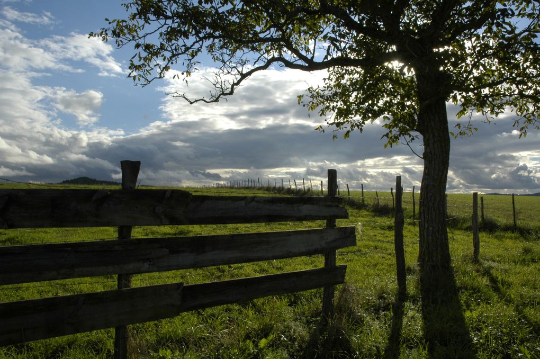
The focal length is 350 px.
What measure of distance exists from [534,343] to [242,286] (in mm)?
4415

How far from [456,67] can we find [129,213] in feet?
22.8

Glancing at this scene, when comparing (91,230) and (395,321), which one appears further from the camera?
(91,230)

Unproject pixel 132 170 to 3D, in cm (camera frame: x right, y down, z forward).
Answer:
(-154, -10, 390)

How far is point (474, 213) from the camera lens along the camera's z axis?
39.1ft

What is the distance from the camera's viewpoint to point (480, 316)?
5.91m

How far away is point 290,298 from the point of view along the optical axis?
677 cm

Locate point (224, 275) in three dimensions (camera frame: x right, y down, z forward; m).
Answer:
(-1.17, 2.48, 8.97)

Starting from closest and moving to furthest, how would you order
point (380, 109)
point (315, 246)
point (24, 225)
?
point (24, 225) < point (315, 246) < point (380, 109)

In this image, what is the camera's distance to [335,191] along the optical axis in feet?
18.9

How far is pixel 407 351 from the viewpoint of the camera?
15.4 ft

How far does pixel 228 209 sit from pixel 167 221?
0.76 m

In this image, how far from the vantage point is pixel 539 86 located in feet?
31.8

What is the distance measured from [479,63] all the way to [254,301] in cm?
771

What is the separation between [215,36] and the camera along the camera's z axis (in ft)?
27.9

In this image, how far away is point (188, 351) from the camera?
4410mm

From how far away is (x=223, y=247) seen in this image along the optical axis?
4.23 metres

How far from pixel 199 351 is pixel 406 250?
10.6 meters

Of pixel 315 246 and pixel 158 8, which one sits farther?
pixel 158 8

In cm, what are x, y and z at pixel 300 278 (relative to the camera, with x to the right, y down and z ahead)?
(45, 146, 512)

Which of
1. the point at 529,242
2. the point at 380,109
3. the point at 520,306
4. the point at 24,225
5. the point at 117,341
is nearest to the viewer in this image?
the point at 24,225

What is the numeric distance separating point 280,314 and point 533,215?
3999 cm

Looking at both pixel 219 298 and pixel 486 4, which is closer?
pixel 219 298
